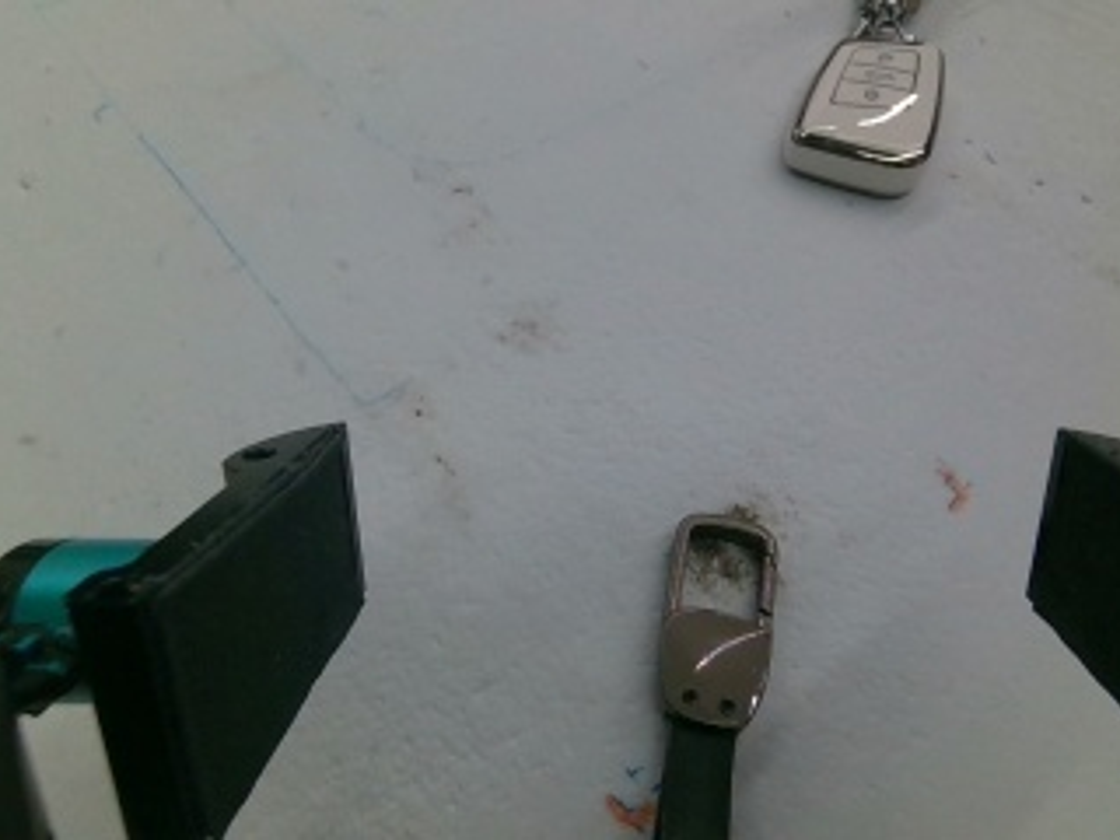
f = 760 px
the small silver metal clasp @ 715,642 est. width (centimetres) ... 2
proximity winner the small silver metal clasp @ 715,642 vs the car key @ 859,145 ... small silver metal clasp
